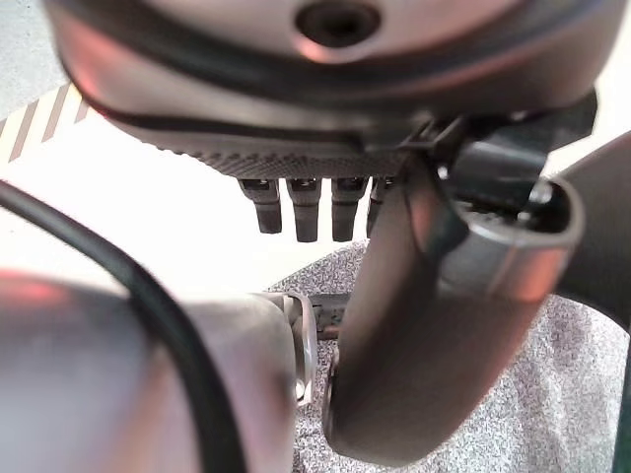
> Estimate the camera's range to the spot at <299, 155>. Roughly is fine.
7 centimetres
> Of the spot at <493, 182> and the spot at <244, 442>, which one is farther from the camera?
the spot at <244, 442>
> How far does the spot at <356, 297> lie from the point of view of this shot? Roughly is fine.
9 centimetres
